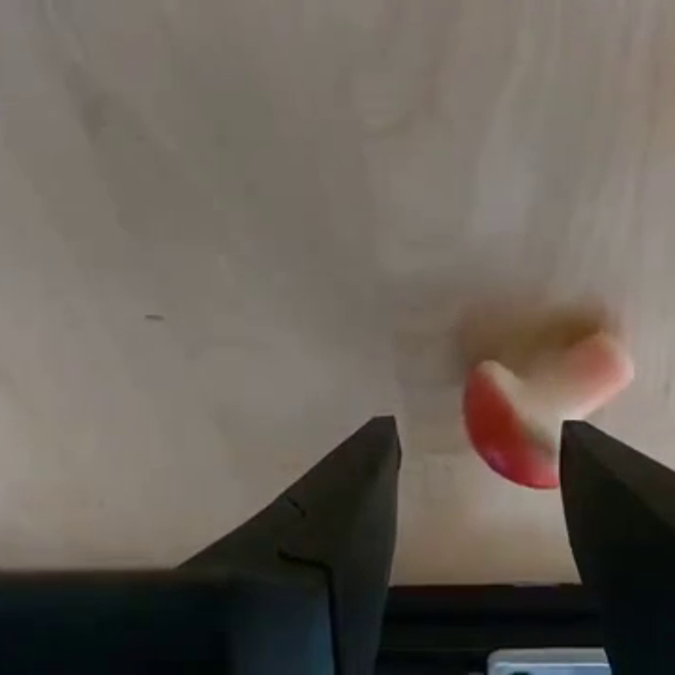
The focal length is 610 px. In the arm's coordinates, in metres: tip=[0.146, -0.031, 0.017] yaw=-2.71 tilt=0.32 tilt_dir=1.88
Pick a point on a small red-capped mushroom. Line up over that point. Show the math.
Small red-capped mushroom: at (518, 409)
Spot straight below the gripper: (481, 374)
Error right in the picture ~ 0.007 m
Error up in the picture ~ -0.004 m
Picture right, in the arm's axes = (cos(yaw), sin(yaw)) = (cos(-2.71), sin(-2.71)) = (-0.908, -0.418)
Picture up, in the arm's axes = (-sin(yaw), cos(yaw)) = (0.418, -0.908)
Move = error right * picture right + error up * picture up = 0.007 * (-0.908, -0.418) + (-0.004) * (0.418, -0.908) = (-0.008, 0.001) m
Goal = tip + move = (0.146, -0.031) + (-0.008, 0.001) = (0.138, -0.030) m
Length of the move = sqrt((-0.008)**2 + 0.001**2) = 0.008 m
Lined up before moving (within 0.02 m)? 0.008 < 0.02, so yes
